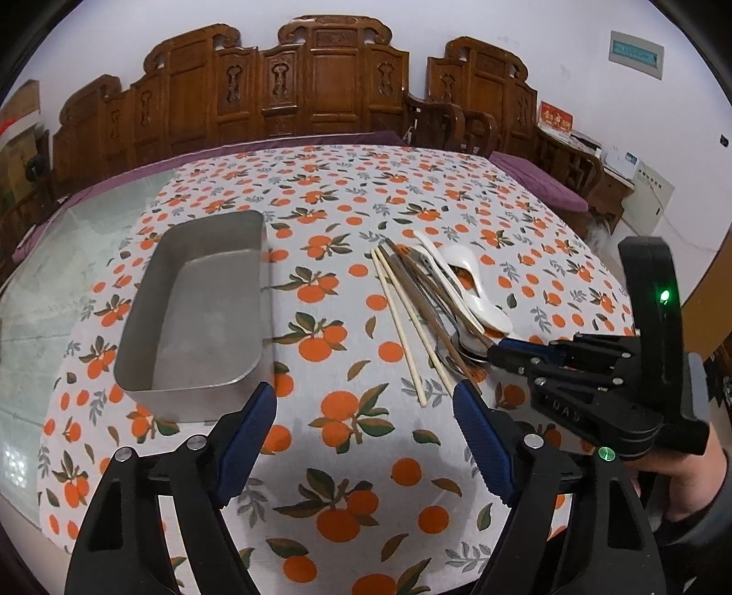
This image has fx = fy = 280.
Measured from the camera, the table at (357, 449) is 17.9 centimetres away.
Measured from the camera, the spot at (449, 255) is 30.6 centimetres away.
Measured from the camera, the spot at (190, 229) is 26.5 centimetres away.
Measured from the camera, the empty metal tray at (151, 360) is 19.6 centimetres away.
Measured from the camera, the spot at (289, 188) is 43.2 centimetres away.
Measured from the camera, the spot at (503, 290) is 30.0 centimetres away.
